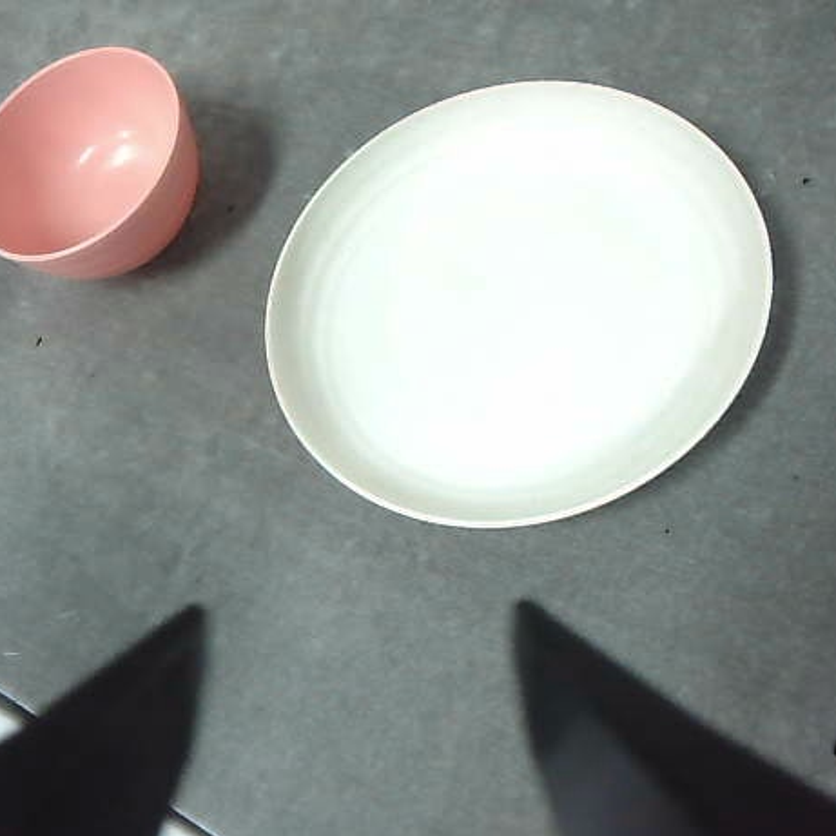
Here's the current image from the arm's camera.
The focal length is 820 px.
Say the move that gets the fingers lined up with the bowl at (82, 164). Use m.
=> 0.15 to the left, then 0.05 up
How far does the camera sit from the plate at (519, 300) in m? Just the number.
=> 0.35
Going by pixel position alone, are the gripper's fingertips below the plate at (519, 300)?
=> yes
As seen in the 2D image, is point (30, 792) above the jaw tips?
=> no
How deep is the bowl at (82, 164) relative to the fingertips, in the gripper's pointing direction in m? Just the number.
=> 0.37
